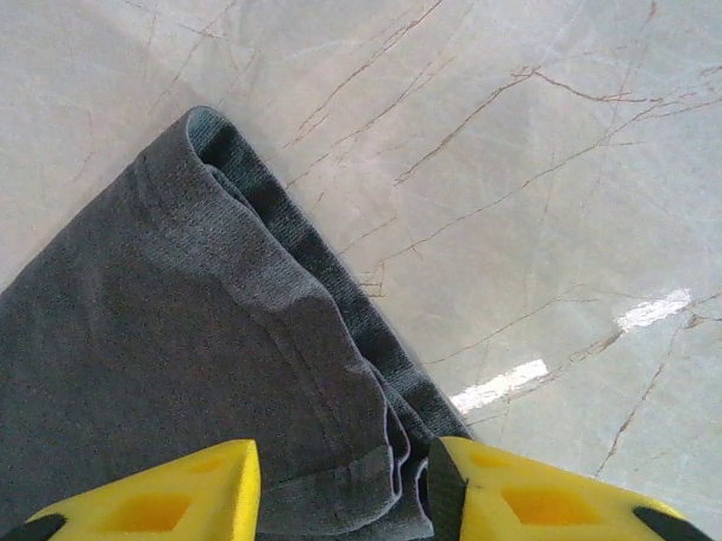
> Would a 2.3 centimetres advance of the TCP along its approach vector fall short of the t-shirt at [164, 334]? Answer yes or no.
yes
> does the gripper need to shift right to line up with the t-shirt at [164, 334]
Answer yes or no.
no
